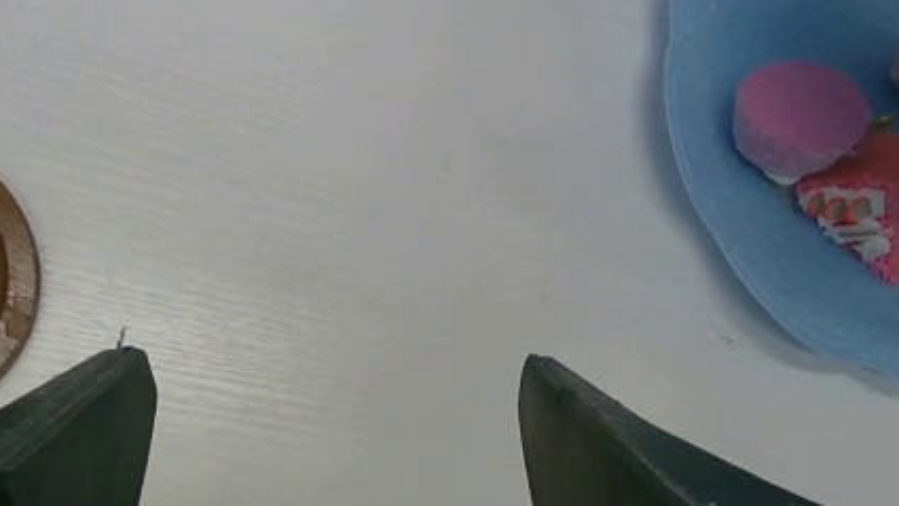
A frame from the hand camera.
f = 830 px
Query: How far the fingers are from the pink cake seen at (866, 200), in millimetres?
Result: 315
